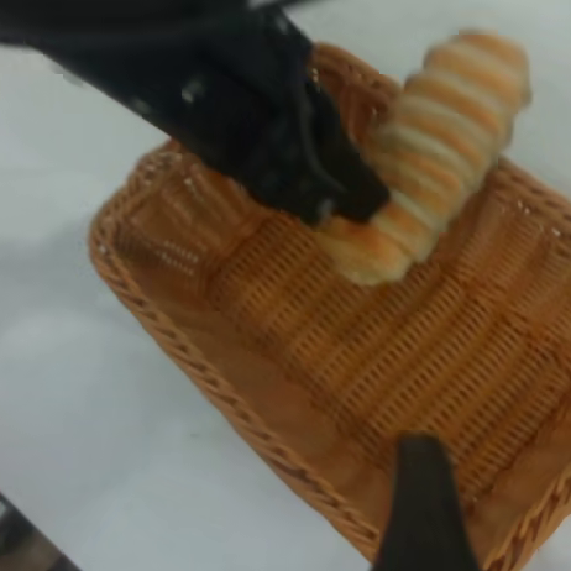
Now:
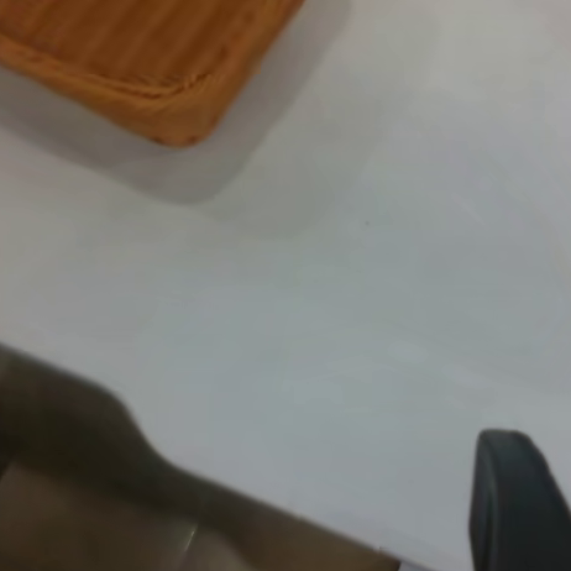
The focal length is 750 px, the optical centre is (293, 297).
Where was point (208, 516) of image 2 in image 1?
out of view
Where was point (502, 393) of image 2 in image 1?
out of view
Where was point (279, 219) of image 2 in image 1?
out of view
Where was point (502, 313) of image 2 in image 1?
out of view
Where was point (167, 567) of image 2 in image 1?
out of view
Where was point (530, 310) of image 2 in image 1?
out of view
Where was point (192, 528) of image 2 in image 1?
out of view
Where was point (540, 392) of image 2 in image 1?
out of view
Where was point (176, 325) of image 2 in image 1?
out of view
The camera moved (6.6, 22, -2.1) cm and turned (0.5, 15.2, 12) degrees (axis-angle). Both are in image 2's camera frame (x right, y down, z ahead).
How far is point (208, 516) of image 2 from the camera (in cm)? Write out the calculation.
In image 1: out of view, so can't triangulate
Depth by eye ≈ 122.2 cm
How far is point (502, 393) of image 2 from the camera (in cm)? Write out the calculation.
In image 1: out of view, so can't triangulate
Depth by eye ≈ 41.8 cm
